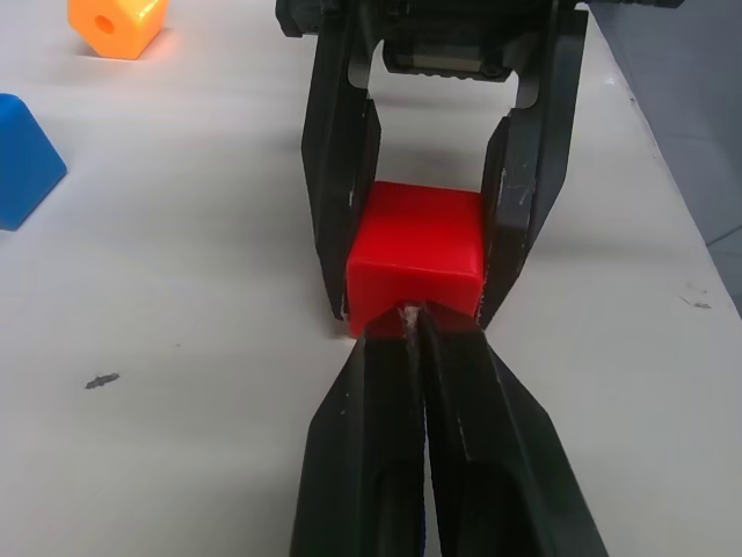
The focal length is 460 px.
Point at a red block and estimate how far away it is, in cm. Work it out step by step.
Location: (419, 248)
Edges: (348, 258), (484, 258)
Size in the image = 484 − 348 = 136 px
Real size ≈ 2.9 cm
Distance = focal length × real size ÷ size in the image = 460 × 2.9 ÷ 136 = 9.8 cm
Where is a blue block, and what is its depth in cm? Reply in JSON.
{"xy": [31, 167], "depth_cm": 14.0}
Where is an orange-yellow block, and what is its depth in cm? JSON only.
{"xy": [117, 28], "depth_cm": 18.6}
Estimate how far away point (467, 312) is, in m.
0.10
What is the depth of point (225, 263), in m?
0.13
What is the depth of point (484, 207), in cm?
10.9
